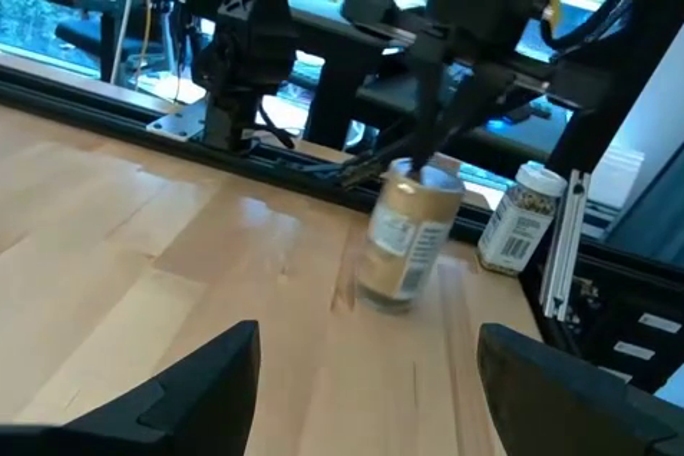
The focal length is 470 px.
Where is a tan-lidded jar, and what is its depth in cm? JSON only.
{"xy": [420, 195], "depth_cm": 32.6}
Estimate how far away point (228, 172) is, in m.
0.522
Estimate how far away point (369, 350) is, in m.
0.337
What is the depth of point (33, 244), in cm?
34.1
